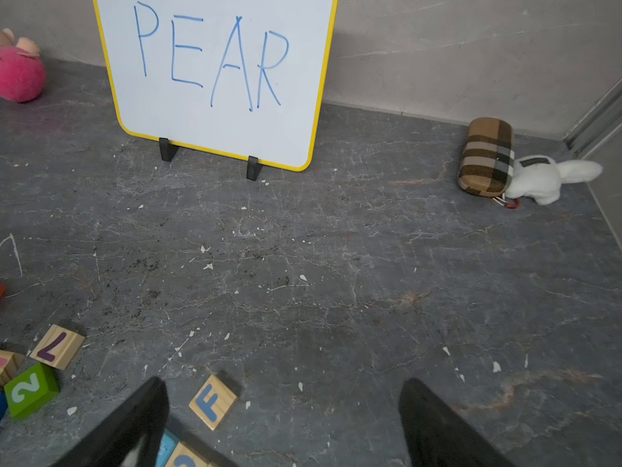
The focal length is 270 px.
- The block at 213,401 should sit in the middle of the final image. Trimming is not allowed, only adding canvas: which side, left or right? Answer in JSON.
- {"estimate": "left"}
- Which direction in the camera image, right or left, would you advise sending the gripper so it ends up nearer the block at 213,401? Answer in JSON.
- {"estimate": "left"}
